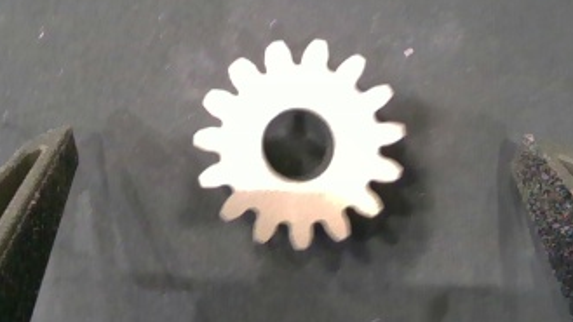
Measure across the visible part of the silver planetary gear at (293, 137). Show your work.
Real size ≈ 3.7 cm
Endpoints: (237, 62), (347, 208)
Size in the image = sqrt((347 - 237)^2 + (208 - 62)^2) = 183 px
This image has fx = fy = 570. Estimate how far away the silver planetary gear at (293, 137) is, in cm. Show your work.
Distance = focal length * real size / size in the image = 570 * 3.7 / 183 = 11.5 cm
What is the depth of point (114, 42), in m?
0.138
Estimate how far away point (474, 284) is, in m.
0.139
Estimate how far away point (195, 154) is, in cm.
13.9
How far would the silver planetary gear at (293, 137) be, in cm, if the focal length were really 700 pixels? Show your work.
Distance = focal length * real size / size in the image = 700 * 3.7 / 183 = 14.2 cm
